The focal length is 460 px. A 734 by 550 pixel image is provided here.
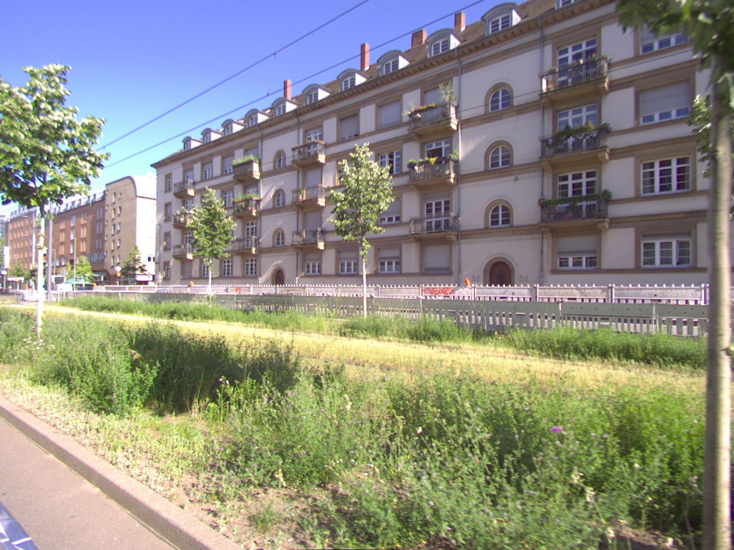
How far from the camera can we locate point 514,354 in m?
10.5

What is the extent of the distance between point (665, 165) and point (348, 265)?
63.0 ft

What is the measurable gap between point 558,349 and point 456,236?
55.2 feet

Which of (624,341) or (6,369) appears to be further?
(624,341)

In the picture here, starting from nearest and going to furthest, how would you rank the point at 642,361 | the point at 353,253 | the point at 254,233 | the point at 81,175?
the point at 81,175
the point at 642,361
the point at 353,253
the point at 254,233

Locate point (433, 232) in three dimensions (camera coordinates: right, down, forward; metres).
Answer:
(4.03, -2.49, 27.93)

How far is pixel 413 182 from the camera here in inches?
1098

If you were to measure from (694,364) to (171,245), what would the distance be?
48.4 m

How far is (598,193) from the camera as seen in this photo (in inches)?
875

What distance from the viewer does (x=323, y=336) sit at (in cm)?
1418

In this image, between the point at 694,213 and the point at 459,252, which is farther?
the point at 459,252

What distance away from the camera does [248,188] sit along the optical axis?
40275 millimetres

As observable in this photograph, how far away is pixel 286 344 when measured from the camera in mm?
11600

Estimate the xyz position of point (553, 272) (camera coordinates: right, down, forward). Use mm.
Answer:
(9349, -150, 23374)

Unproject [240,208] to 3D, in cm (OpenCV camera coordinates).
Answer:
(-1109, -570, 3968)

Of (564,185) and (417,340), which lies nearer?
(417,340)

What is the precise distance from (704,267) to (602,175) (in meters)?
5.73

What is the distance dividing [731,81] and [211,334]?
43.6 feet

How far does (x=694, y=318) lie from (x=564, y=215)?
13.1 m

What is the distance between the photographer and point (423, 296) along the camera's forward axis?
17.9 m

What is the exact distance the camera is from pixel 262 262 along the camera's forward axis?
1509 inches

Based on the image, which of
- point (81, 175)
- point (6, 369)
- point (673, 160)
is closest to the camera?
point (6, 369)

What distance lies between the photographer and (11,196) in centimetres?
810
